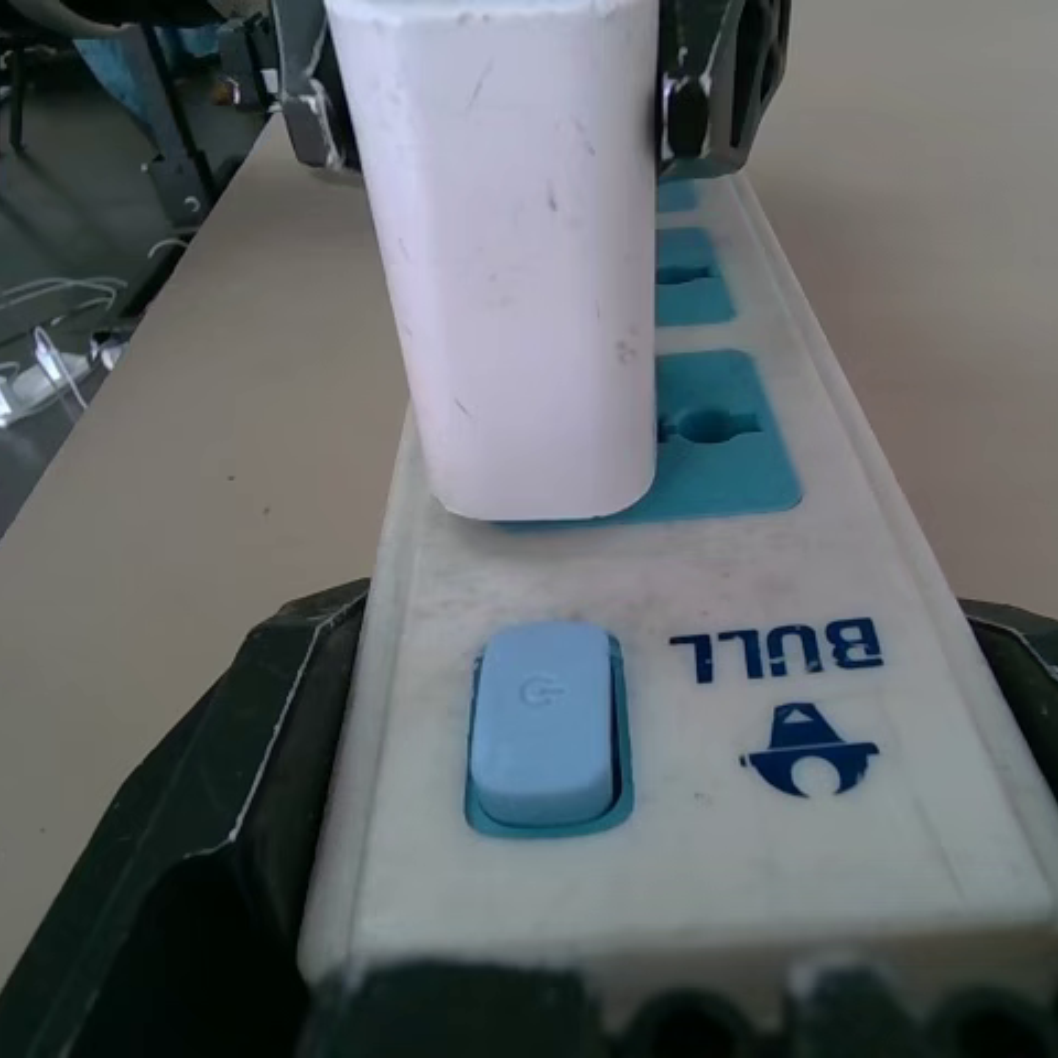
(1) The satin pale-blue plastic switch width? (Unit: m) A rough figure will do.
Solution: My estimate is 0.01 metres.
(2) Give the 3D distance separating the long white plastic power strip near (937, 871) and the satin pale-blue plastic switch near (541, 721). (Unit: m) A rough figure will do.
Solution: Looks like 0.03 metres.
